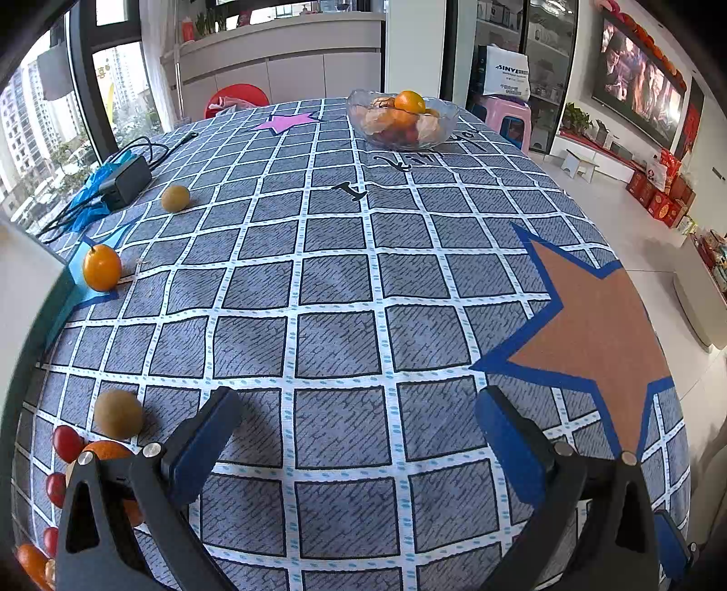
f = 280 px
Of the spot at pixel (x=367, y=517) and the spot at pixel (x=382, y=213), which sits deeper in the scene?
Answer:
The spot at pixel (x=382, y=213), it's more distant.
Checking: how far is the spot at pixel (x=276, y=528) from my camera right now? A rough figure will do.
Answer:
It's about 0.08 m away.
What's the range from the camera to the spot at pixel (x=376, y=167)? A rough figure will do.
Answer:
That's 0.22 m.
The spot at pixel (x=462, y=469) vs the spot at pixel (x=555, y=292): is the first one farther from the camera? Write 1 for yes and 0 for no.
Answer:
0
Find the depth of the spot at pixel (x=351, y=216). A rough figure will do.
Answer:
Estimated at 0.18 m.
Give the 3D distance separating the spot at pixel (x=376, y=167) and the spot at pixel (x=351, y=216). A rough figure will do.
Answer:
It's about 0.08 m.
